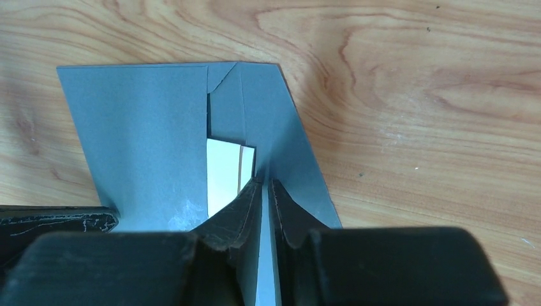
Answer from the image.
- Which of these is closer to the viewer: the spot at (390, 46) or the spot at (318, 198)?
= spot at (390, 46)
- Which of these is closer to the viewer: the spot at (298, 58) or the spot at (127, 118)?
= spot at (298, 58)
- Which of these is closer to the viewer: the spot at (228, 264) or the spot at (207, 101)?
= spot at (228, 264)
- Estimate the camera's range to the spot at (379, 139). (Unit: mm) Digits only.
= 129
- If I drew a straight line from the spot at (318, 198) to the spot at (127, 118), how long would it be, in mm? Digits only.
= 117
